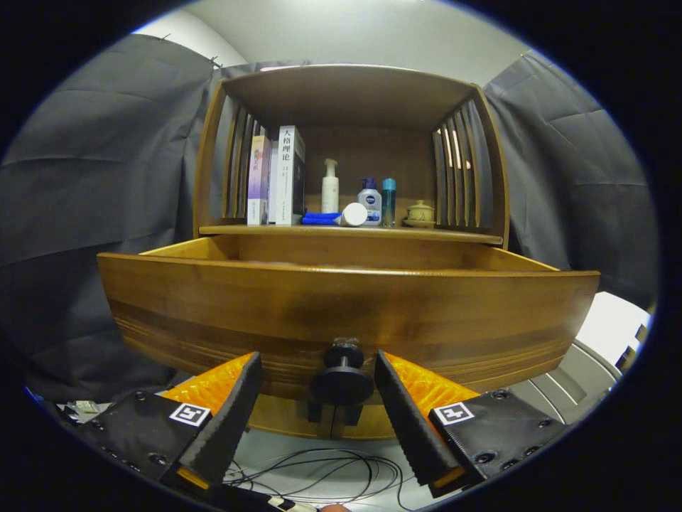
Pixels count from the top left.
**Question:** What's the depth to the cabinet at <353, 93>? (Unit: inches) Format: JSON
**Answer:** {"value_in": 16.6}

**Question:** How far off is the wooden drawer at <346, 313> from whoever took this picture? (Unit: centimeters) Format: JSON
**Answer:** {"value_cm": 14.1}

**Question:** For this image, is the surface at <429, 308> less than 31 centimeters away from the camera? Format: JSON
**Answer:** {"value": true}

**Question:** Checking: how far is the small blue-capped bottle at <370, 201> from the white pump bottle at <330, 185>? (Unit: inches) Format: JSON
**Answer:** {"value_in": 4.3}

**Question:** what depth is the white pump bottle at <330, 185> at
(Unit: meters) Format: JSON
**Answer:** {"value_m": 0.569}

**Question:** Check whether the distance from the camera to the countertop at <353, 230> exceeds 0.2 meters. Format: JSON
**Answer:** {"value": true}

